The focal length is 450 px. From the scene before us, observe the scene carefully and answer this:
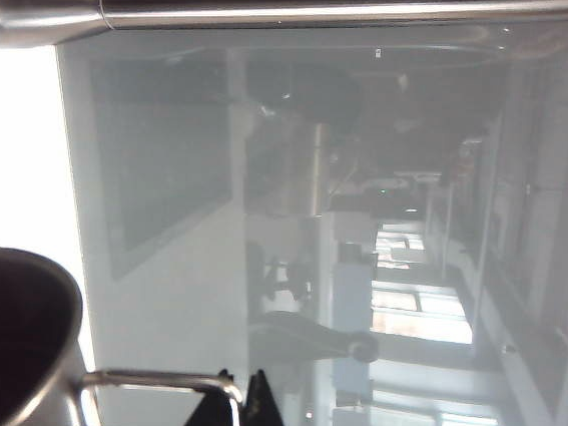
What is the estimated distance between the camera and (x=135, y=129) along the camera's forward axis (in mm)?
328

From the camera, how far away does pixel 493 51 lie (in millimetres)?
267

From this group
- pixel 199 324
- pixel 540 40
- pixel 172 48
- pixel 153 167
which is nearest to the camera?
pixel 540 40

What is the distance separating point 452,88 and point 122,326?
0.31 metres

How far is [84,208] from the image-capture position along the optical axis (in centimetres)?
35.5

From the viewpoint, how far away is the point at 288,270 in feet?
1.11

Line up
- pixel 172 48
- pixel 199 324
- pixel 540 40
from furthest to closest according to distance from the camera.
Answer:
pixel 199 324, pixel 172 48, pixel 540 40

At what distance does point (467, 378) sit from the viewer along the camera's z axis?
13.21 inches

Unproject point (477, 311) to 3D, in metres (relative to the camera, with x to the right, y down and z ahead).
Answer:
(0.135, 0.069, 0.319)

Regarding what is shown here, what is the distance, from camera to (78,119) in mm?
335

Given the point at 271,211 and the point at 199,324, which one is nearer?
the point at 271,211

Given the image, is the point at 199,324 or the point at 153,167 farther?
the point at 199,324

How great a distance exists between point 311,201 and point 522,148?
0.14 m

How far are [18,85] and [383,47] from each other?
0.25 meters

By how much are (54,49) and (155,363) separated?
0.833ft

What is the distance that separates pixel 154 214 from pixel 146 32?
0.13m

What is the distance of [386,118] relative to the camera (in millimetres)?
291

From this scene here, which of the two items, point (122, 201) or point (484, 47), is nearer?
point (484, 47)

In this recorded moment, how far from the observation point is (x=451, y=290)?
318 millimetres

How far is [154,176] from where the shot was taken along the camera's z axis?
1.103 ft

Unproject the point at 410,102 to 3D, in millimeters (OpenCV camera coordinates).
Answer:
(79, -69, 285)

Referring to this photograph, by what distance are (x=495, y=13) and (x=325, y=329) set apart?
0.24 metres

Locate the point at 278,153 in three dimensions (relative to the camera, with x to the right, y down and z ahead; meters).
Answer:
(-0.003, -0.041, 0.312)
